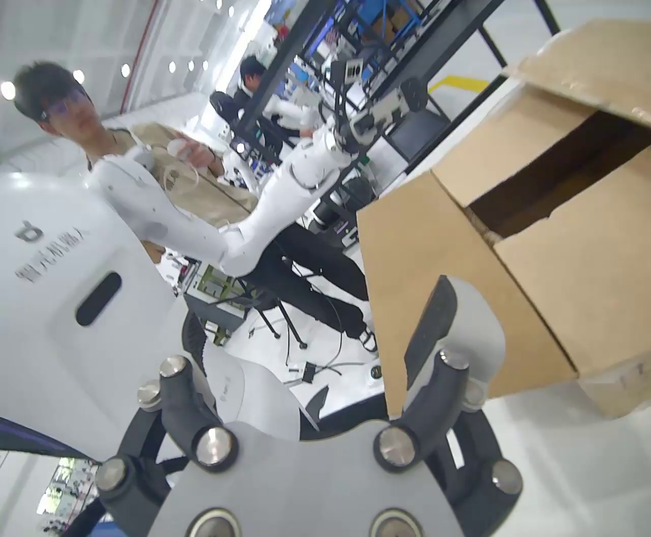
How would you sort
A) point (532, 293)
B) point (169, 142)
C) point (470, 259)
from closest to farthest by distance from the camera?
point (532, 293) < point (470, 259) < point (169, 142)

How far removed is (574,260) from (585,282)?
0.058ft

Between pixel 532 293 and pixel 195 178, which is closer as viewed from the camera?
pixel 532 293

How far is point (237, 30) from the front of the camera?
4.211 metres

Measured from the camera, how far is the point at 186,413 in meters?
0.066

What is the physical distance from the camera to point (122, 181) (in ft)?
1.272

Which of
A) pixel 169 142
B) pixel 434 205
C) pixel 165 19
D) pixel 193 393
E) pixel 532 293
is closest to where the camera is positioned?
pixel 193 393

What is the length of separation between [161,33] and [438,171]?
585.2 centimetres

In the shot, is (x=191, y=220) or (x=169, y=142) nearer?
(x=191, y=220)

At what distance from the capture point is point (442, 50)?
60.7 centimetres

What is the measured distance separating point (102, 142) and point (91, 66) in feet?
15.748

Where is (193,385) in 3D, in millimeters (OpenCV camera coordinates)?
(-40, 37, 76)

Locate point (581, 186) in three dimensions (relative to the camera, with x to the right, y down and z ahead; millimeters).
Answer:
(357, -112, 308)

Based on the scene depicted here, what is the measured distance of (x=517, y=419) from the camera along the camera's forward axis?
0.264m

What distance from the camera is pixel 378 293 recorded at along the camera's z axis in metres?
0.260

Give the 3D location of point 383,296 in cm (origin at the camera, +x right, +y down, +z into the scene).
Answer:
(6.4, 3.2, 25.5)

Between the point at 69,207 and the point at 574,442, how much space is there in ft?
1.887

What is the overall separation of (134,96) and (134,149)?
513.1cm

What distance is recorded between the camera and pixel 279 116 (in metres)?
1.594

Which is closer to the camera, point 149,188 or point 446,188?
point 446,188

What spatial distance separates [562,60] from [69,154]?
533.4 centimetres

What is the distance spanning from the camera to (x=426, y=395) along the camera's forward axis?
67 millimetres

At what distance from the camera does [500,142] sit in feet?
0.830
